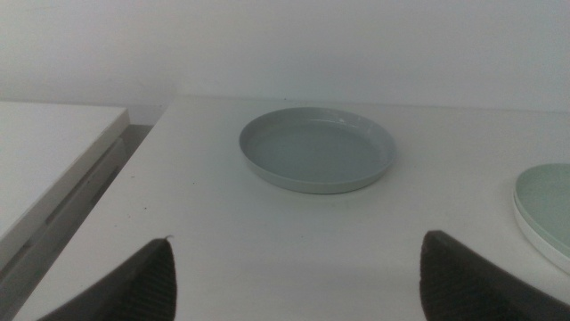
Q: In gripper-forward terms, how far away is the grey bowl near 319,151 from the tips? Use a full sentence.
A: Along the gripper's pointing direction, the grey bowl near 319,151 lies ahead of the fingertips by 0.353 meters.
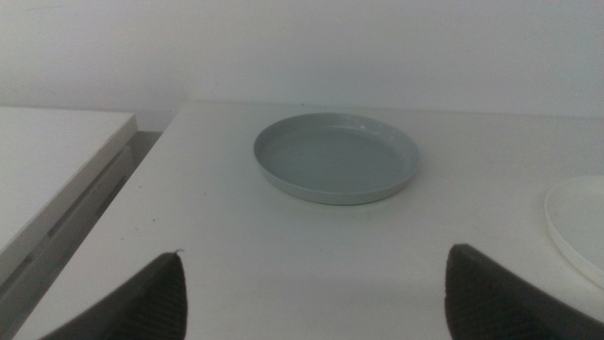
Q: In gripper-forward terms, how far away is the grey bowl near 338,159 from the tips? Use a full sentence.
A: Along the gripper's pointing direction, the grey bowl near 338,159 lies ahead of the fingertips by 0.354 meters.
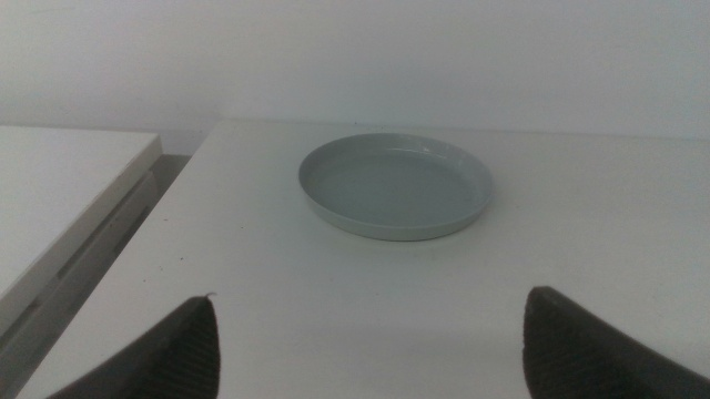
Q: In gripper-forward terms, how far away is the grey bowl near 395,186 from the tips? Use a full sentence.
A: Along the gripper's pointing direction, the grey bowl near 395,186 lies ahead of the fingertips by 0.355 meters.
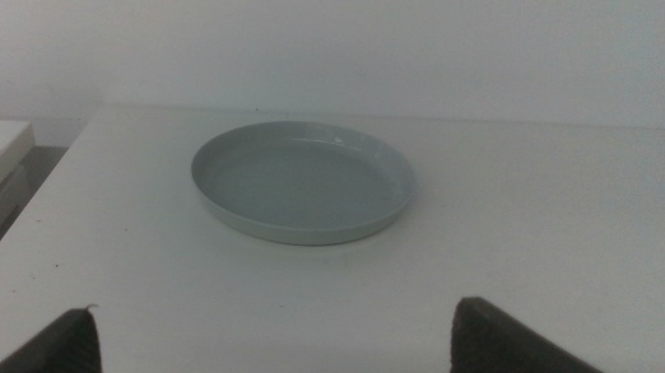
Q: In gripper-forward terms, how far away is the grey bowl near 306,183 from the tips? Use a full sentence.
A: Along the gripper's pointing direction, the grey bowl near 306,183 lies ahead of the fingertips by 0.353 meters.
